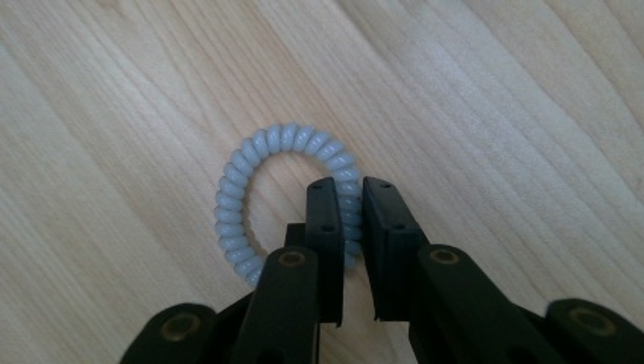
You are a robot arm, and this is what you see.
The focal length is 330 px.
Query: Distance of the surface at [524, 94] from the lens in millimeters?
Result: 109
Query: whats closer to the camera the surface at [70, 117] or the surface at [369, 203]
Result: surface at [369, 203]
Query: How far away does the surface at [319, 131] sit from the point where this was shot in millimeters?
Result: 109
